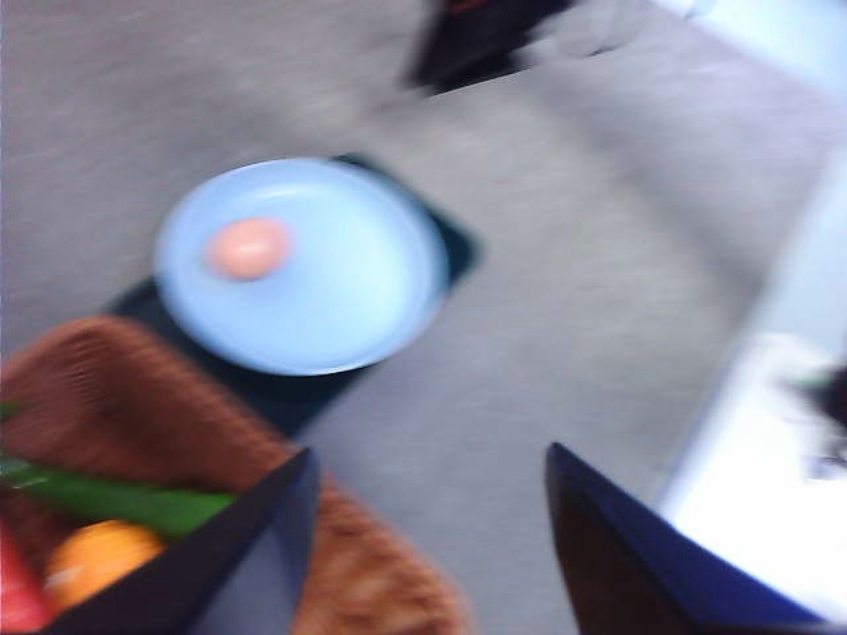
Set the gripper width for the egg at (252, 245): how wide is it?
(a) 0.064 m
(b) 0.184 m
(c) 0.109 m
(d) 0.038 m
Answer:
(a) 0.064 m
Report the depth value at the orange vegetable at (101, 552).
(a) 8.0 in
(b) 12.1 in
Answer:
(b) 12.1 in
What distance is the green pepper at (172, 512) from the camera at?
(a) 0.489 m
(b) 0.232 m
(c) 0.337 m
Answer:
(c) 0.337 m
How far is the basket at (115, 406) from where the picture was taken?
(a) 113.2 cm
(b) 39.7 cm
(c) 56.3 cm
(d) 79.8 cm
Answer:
(b) 39.7 cm
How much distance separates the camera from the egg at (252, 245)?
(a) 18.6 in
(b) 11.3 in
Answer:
(a) 18.6 in
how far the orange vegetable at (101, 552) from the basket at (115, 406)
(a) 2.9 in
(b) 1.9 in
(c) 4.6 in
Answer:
(c) 4.6 in
